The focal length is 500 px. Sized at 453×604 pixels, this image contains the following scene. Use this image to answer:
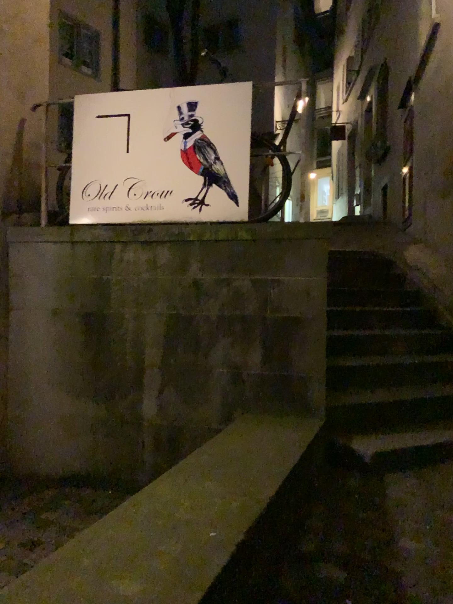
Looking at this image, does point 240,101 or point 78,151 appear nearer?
point 240,101

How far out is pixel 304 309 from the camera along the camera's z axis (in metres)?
3.01

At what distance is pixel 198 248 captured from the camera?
3199 mm

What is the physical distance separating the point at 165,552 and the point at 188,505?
0.32 meters

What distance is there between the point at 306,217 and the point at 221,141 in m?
0.74

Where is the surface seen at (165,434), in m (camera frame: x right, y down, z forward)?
(-0.39, 0.90, 3.24)

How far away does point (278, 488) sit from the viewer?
1.95 meters

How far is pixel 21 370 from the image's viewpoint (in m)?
3.48

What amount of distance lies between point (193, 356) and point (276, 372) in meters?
0.54

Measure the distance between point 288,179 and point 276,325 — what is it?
968 millimetres

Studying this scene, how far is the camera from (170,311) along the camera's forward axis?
3.23 meters

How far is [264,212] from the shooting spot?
10.8 feet

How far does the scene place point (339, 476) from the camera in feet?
8.82

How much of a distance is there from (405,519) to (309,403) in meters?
0.88

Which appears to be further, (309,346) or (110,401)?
(110,401)

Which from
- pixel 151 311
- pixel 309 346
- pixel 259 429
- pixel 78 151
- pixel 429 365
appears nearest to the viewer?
pixel 259 429

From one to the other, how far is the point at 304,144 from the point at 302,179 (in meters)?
0.23

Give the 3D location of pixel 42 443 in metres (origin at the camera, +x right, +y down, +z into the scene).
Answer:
(-1.26, 1.02, 3.44)

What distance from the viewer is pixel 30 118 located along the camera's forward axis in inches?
139

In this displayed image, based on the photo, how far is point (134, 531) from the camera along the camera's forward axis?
5.07ft

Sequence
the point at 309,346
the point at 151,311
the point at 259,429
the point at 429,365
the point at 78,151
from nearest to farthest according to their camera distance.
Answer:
the point at 259,429 → the point at 309,346 → the point at 151,311 → the point at 78,151 → the point at 429,365

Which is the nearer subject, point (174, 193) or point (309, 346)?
point (309, 346)

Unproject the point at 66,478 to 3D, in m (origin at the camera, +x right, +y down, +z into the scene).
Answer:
(-1.08, 1.24, 3.37)
